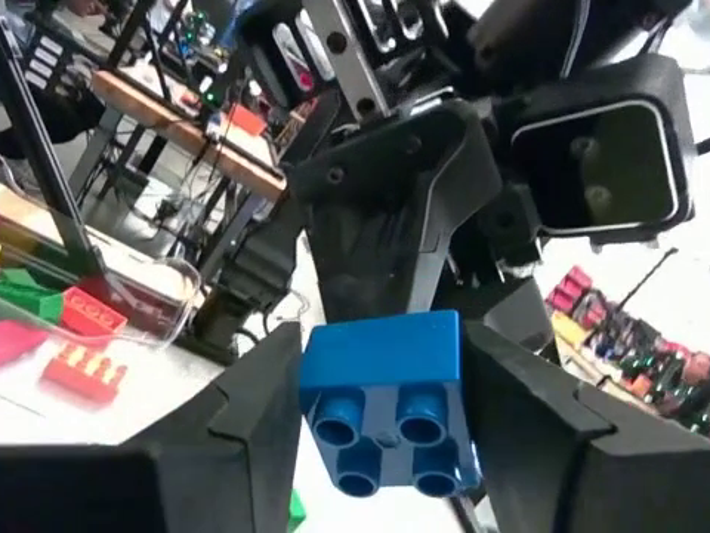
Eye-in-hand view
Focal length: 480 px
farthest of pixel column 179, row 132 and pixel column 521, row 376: Pixel column 179, row 132.
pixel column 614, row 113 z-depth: 15.3 cm.
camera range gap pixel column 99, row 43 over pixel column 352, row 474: 191.0 cm.
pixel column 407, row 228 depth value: 12.6 cm.
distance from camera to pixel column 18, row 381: 36.2 cm.
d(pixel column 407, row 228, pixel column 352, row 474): 6.1 cm.
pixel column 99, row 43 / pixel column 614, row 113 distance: 238.6 cm.
